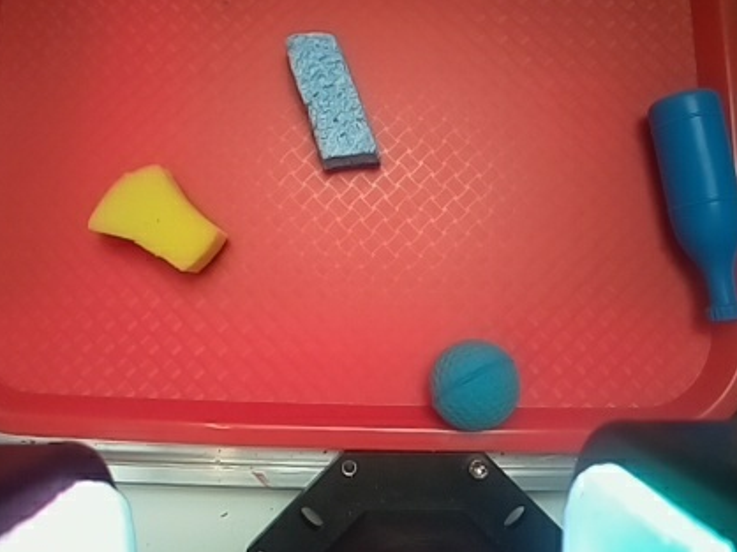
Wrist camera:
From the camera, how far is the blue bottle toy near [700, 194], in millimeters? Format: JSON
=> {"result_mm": 270}
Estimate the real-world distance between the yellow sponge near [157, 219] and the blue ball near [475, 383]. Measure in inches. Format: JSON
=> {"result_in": 6.4}
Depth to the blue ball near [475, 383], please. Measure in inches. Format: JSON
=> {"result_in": 10.0}
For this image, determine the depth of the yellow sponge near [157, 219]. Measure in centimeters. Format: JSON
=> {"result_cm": 26.5}
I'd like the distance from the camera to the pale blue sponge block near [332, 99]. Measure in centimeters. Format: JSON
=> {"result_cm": 28.2}
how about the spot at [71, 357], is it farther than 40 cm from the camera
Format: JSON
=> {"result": false}
